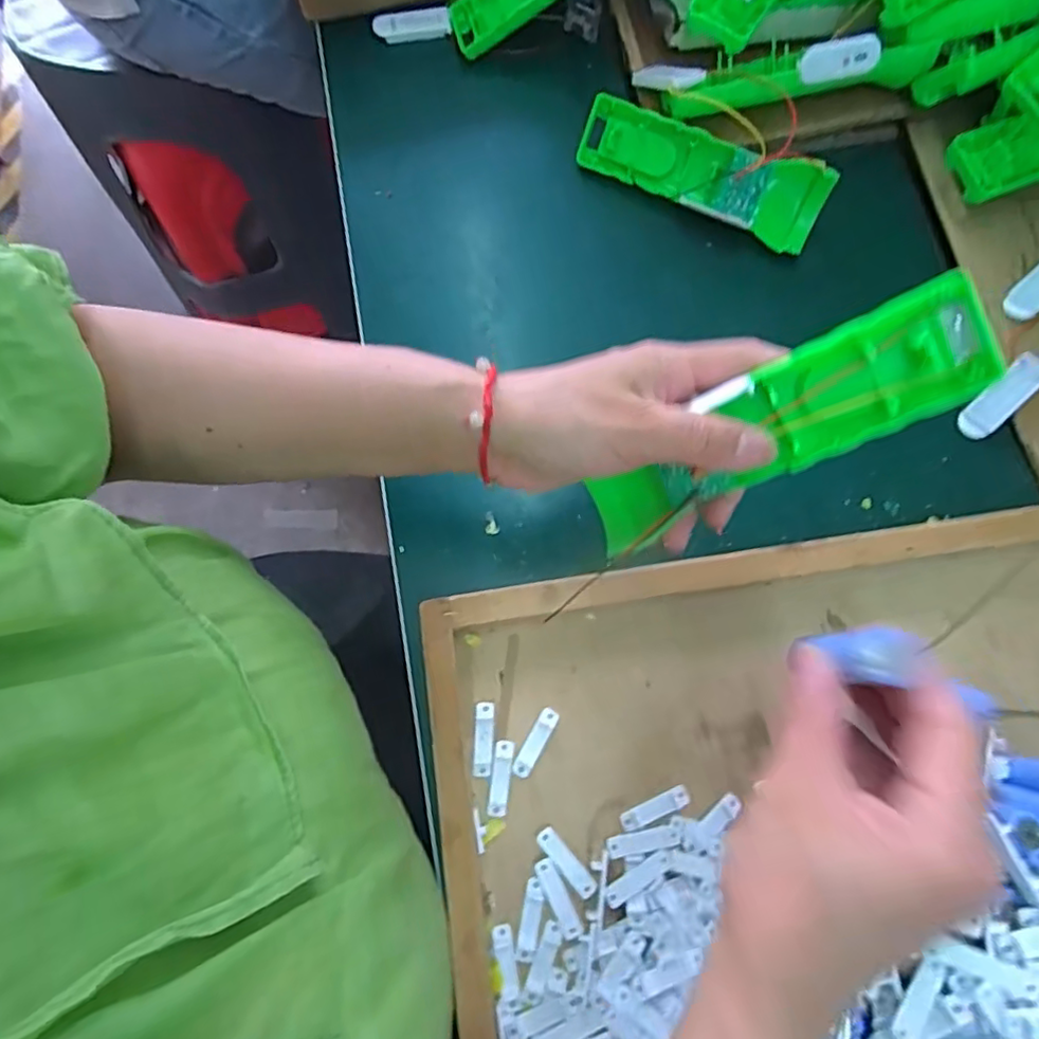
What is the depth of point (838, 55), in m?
0.398
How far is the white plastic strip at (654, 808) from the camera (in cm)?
33.4
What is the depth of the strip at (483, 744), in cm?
34.1
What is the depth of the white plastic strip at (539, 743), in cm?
34.2
